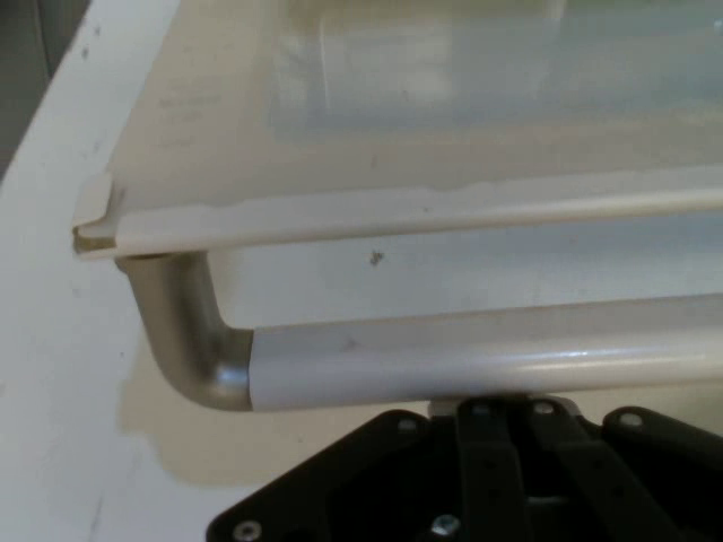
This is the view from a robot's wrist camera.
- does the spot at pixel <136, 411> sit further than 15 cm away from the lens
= Yes.
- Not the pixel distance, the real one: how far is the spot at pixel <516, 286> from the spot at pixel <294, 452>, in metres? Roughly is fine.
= 0.12
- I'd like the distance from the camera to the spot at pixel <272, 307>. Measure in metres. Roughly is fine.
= 0.30
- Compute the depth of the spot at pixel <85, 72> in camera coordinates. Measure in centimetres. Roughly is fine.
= 35
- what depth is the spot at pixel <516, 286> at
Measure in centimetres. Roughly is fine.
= 29
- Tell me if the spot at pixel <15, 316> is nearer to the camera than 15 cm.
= No.
